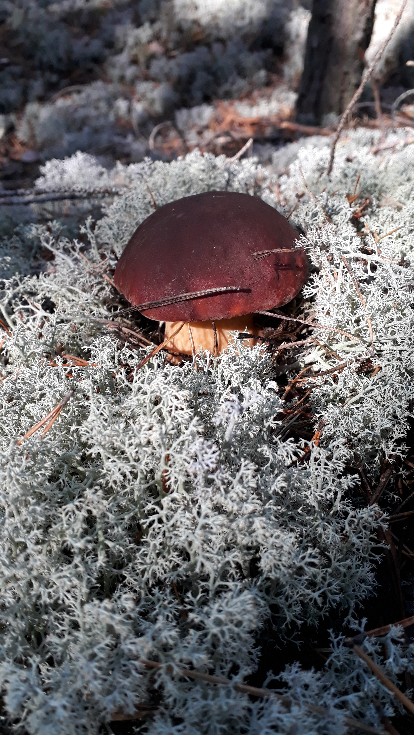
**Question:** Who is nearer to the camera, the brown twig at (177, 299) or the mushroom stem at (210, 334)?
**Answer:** The brown twig is closer to the camera.

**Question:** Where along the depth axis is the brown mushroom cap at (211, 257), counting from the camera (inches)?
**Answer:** Somewhere near 9.6 in.

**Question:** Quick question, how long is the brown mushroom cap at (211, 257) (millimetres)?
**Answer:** Roughly 89 mm.

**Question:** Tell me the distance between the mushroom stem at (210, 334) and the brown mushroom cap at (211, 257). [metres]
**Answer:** Straight line: 0.051 m.

